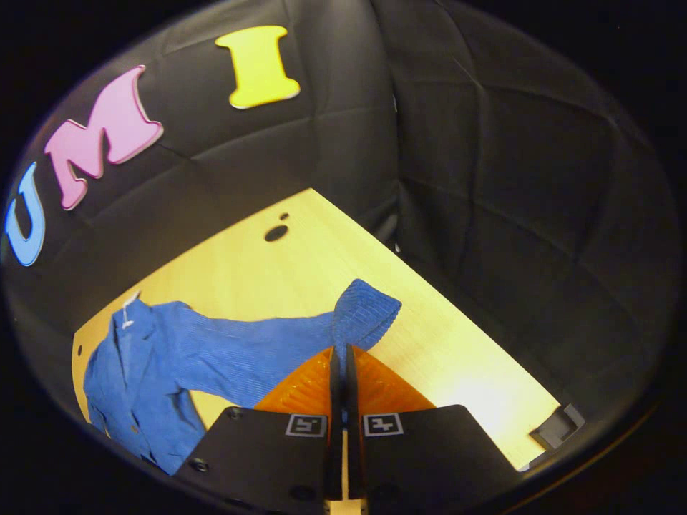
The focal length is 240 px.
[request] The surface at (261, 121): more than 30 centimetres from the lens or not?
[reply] yes
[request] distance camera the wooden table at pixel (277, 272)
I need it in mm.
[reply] around 347 millimetres
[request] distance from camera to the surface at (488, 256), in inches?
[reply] around 21.8 inches
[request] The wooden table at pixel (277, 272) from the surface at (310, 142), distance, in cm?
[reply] around 38.6 centimetres
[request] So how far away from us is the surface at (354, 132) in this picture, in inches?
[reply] around 21.0 inches
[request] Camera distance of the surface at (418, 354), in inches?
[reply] around 7.9 inches
